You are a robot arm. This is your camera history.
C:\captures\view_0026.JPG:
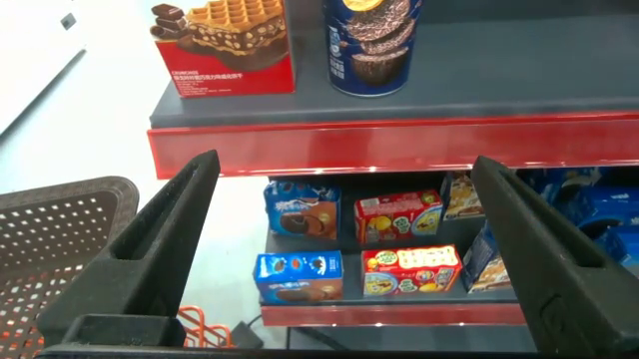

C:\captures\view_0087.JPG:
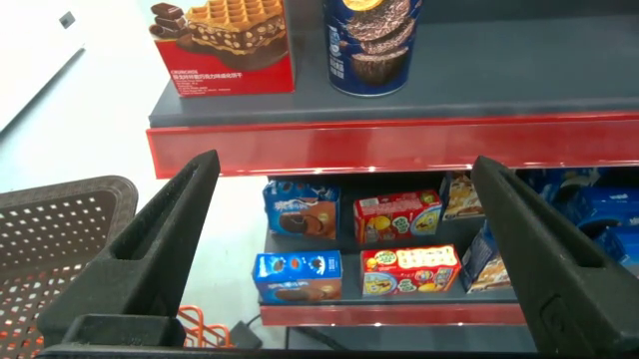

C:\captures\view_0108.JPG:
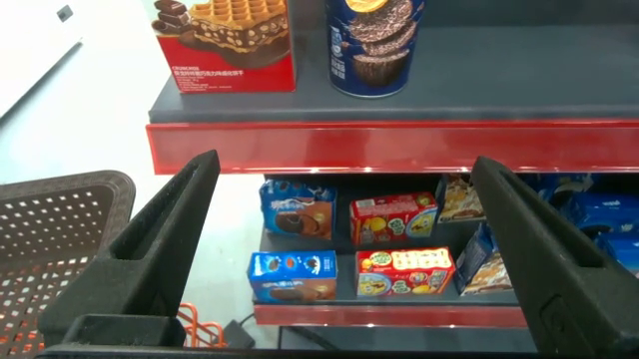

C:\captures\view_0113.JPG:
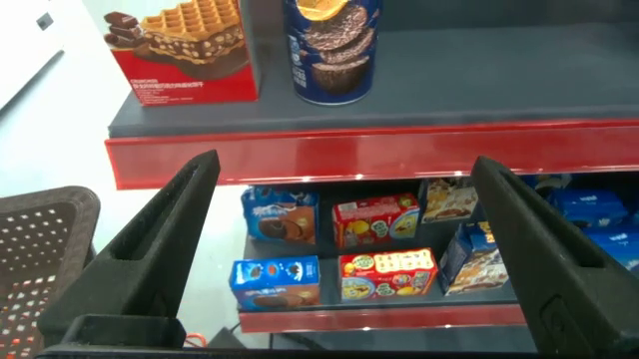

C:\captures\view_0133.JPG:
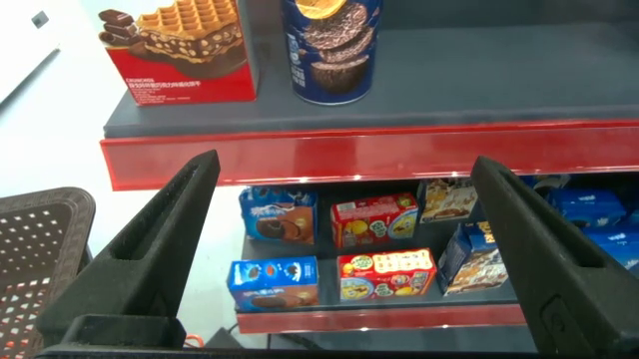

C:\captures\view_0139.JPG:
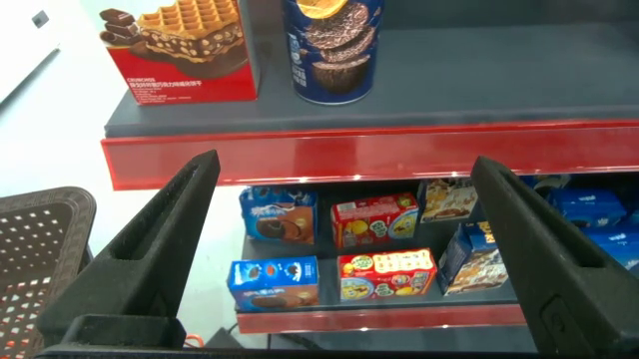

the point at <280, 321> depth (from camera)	49.7cm
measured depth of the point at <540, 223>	9.3cm
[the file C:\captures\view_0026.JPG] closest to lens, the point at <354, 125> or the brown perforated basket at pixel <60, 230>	the point at <354, 125>
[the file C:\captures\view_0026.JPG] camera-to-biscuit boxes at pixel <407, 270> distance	46.0cm
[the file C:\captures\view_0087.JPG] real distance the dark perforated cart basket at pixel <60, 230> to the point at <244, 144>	18.6cm
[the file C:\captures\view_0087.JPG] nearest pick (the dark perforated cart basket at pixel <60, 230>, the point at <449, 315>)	the dark perforated cart basket at pixel <60, 230>
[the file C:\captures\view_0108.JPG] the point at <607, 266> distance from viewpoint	7.9cm
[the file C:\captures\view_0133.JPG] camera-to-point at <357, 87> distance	22.7cm
